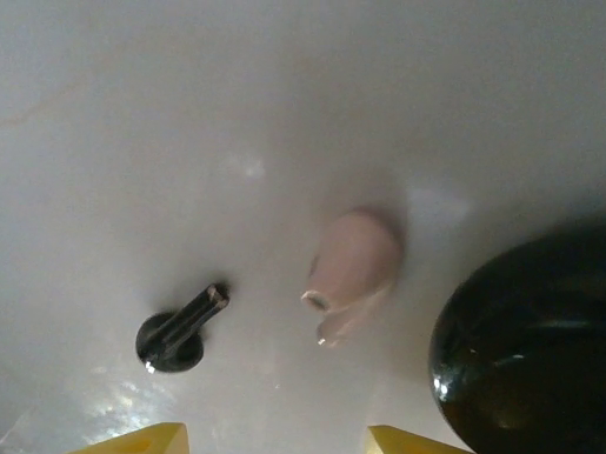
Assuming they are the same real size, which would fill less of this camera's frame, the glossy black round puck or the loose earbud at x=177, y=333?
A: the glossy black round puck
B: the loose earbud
B
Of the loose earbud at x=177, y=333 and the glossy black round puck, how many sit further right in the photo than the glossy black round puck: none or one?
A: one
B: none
B
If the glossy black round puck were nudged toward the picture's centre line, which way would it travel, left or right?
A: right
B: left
B
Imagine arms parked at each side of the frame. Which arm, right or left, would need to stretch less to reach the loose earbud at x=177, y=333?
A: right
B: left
B
